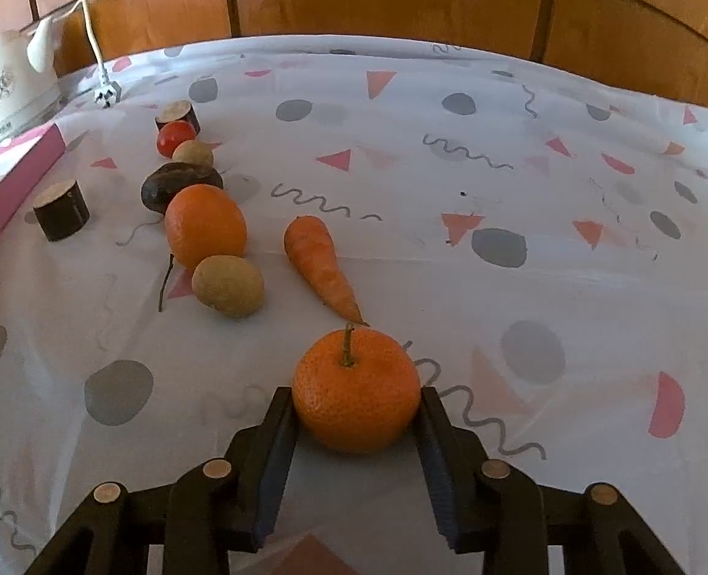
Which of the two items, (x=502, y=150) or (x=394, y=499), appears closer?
(x=394, y=499)

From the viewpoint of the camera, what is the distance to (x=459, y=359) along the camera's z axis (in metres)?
0.14

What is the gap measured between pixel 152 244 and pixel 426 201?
15.3 cm

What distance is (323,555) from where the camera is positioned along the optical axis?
0.09 meters

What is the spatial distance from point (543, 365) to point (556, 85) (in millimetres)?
383

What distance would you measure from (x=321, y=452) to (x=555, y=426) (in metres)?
0.09

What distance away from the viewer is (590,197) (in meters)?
0.22

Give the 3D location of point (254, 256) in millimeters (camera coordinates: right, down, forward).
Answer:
(-48, -15, 175)

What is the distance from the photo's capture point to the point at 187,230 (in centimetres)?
14.7

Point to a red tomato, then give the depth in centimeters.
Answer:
(175, 137), 23.2 centimeters

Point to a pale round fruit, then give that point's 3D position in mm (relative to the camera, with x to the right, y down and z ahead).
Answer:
(227, 285), at (-49, -1, 140)

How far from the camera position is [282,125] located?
26.7 centimetres

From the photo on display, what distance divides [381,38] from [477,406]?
428 millimetres

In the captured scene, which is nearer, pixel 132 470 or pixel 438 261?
pixel 132 470

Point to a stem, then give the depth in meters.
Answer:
[347,354], 0.103 meters

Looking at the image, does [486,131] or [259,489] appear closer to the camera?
[259,489]

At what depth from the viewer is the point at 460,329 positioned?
14.9 centimetres

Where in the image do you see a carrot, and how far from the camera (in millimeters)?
[321,265], 156 millimeters

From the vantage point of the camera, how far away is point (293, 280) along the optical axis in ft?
0.54

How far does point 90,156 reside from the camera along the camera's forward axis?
0.25m

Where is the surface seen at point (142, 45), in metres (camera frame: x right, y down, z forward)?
(-0.307, -0.355, 0.399)
